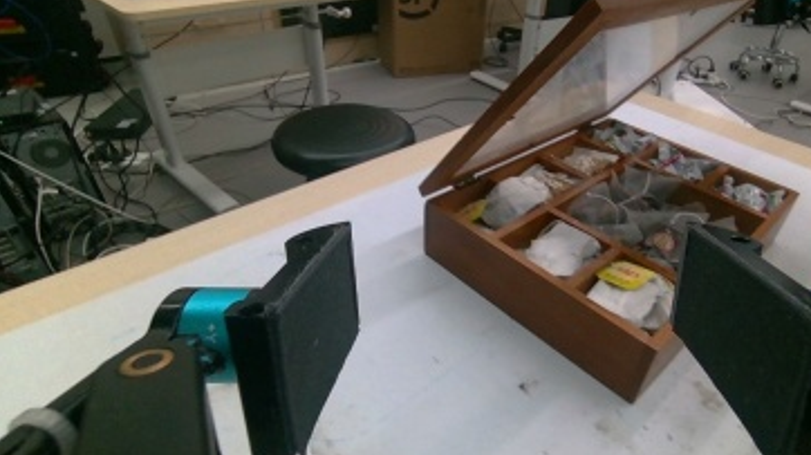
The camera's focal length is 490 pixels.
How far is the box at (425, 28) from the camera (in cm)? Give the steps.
Actual size ≈ 56.3 cm
Edge pixels: (379, 28), (485, 28)
Apparent size = 485 − 379 = 106 px
Distance = focal length × actual size / apparent size = 490 × 56.3 / 106 = 260.3 cm
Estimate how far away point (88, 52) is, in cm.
206.2
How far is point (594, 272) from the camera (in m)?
0.311
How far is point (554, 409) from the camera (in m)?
0.288
